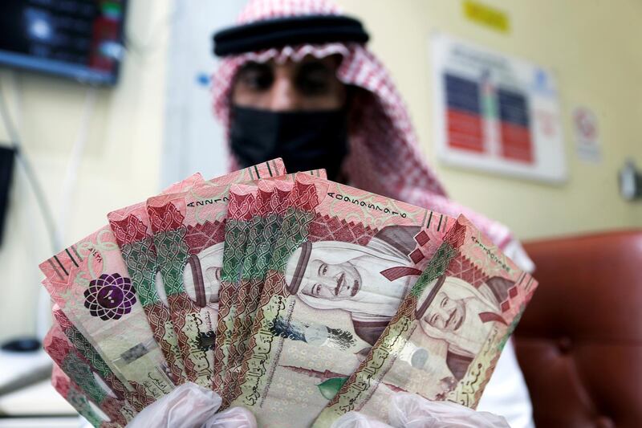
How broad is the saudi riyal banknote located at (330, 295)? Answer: ~67 millimeters.
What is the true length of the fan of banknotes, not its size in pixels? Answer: ~243 millimeters.
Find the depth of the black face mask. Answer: ~557 millimeters.
